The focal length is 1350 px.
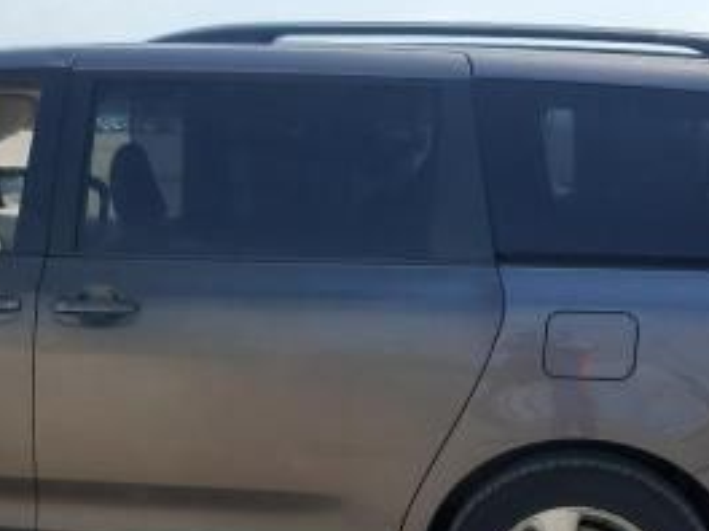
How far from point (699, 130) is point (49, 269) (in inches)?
73.5

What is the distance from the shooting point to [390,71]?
13.1 ft

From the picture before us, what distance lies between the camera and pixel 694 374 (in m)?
3.64

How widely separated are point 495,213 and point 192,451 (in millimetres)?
1087

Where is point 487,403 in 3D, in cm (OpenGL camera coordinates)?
(36, -38, -370)

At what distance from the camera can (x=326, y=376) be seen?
377 centimetres

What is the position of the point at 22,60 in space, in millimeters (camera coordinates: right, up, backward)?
(-1030, 638, -4192)

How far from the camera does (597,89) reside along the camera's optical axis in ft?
12.9

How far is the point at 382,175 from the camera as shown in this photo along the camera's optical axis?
12.8ft

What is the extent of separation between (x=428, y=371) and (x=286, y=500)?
558 mm

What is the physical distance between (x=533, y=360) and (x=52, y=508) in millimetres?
1477

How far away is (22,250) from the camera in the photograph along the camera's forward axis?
13.0 feet

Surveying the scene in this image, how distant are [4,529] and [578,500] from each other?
1.70 meters

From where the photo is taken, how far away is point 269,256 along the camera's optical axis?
3876 mm

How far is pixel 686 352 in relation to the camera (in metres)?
3.65

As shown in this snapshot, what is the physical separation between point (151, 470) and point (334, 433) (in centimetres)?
55

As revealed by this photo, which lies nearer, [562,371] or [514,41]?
[562,371]

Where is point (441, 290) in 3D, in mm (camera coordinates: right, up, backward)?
(236, -73, -3767)

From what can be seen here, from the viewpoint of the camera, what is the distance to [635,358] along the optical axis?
3663 millimetres
